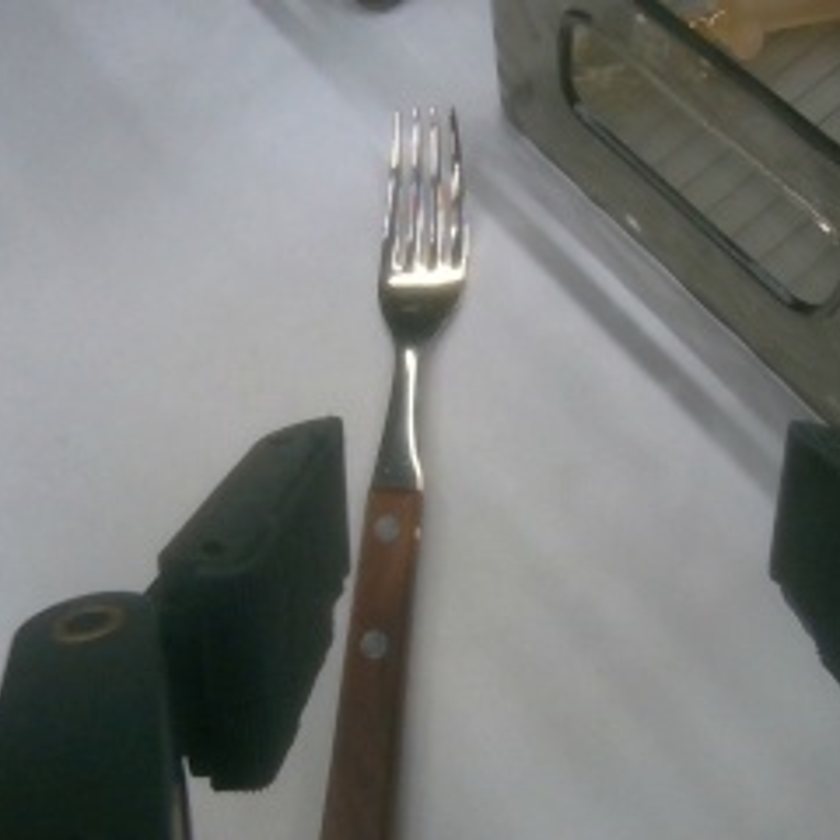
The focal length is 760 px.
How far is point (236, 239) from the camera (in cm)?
22.1
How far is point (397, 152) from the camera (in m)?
0.23
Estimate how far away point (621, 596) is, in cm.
18.1
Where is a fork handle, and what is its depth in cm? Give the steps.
Position in the image: (372, 691)
Opposite edges: (344, 662), (403, 668)
Size in the image = √((403 − 344)² + (668 − 662)²) = 59 px
Physical size ≈ 1.4 cm
Depth = focal length × physical size ÷ size in the image = 760 × 1.4 ÷ 59 = 18.0 cm
